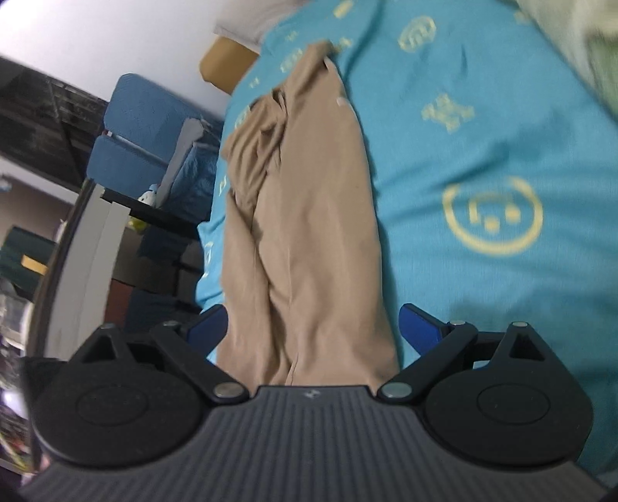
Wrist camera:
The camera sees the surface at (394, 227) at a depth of 23.7 cm.
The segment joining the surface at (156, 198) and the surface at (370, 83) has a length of 119.1 cm.
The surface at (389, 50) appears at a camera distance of 36.5 cm.
